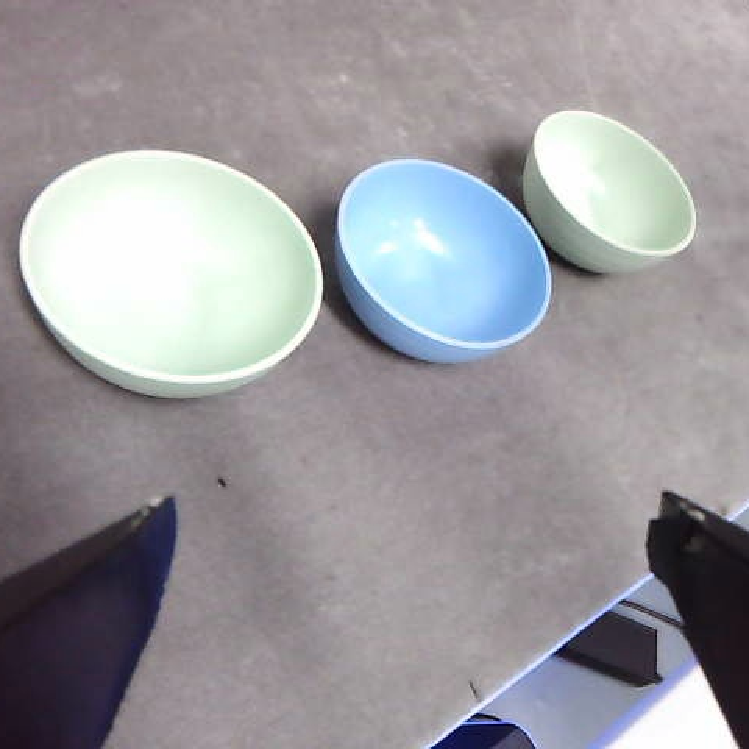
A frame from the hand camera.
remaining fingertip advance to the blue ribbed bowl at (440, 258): 0.357 m
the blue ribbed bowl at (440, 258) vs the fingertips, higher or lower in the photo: higher
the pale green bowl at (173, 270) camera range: 0.391 m
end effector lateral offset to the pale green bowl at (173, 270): 0.134 m left
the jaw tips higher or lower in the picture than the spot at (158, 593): higher
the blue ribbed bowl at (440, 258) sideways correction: 0.016 m right
